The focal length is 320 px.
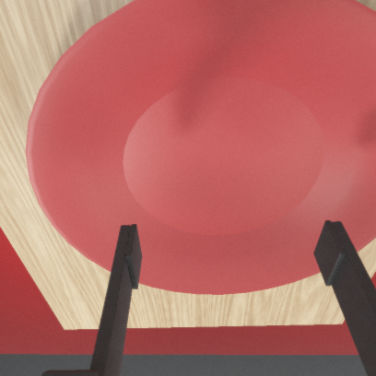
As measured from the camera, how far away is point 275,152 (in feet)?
0.550

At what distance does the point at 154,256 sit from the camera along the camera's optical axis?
212mm

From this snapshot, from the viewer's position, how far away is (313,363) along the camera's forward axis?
2.461 meters

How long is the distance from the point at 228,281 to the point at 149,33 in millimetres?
168

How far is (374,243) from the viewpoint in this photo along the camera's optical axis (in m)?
0.227

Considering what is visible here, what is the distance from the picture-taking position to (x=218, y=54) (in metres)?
0.128

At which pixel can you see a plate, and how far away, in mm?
(231, 131), 159 mm

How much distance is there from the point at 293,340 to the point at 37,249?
0.271 m

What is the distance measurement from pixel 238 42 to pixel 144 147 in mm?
69

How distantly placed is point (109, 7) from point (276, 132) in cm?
9.4

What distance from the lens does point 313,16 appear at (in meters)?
0.109

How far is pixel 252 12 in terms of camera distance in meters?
0.109

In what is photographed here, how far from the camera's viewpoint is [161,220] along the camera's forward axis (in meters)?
0.204

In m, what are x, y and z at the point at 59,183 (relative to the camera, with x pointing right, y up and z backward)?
(-0.065, 0.003, -0.162)

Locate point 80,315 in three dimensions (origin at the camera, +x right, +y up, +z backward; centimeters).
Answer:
(-9.9, -11.7, -29.7)
